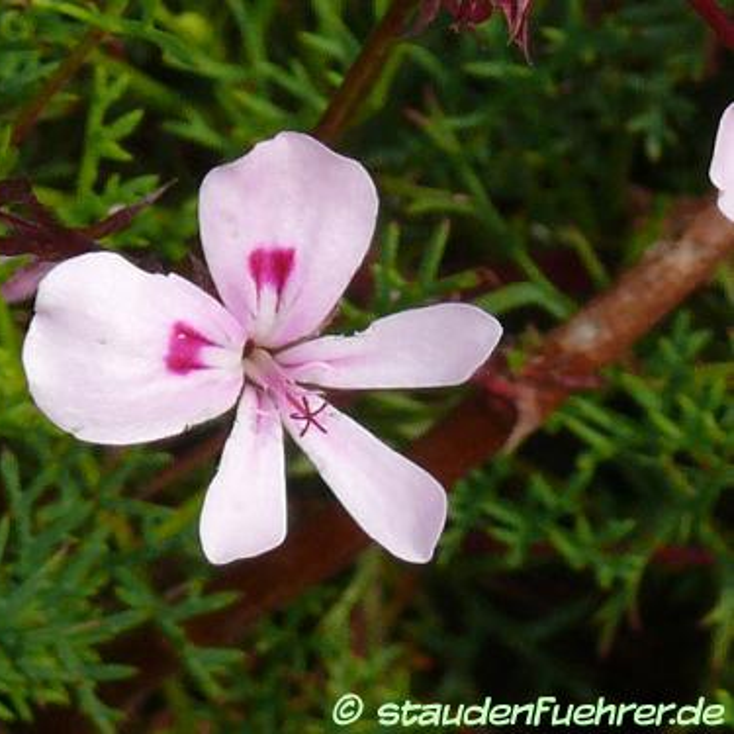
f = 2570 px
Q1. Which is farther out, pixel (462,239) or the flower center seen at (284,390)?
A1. Pixel (462,239) sits farther back.

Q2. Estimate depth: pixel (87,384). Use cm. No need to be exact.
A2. Estimated at 16 cm.

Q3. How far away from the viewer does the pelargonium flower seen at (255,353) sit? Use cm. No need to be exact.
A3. The pelargonium flower seen at (255,353) sits about 18 cm away.

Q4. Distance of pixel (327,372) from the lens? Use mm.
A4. I'd say 175 mm.

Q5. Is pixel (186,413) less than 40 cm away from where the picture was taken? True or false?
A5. true

